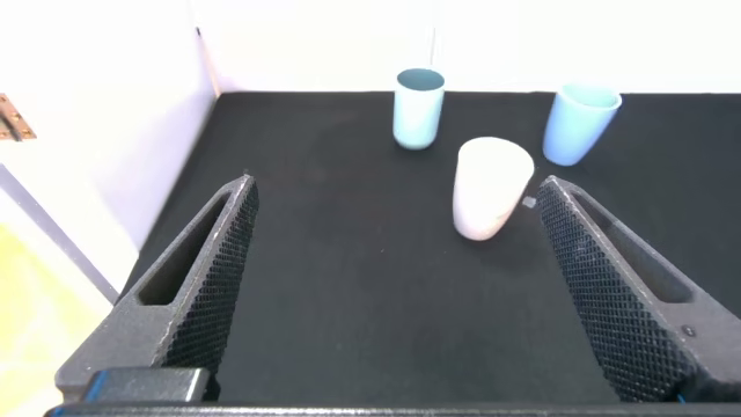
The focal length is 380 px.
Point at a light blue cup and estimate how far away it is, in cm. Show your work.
Position in the image: (579, 123)
Opposite edges: (551, 108), (600, 135)
Apparent size = √((600 - 551)² + (135 - 108)²) = 56 px
Real size ≈ 7.2 cm
Depth = focal length × real size / apparent size = 380 × 7.2 / 56 = 48.9 cm
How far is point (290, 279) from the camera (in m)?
0.408
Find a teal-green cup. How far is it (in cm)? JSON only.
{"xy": [418, 109], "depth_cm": 51.4}
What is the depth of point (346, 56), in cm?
65.2
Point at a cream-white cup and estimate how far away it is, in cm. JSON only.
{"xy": [490, 187], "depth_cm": 37.4}
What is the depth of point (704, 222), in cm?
46.5
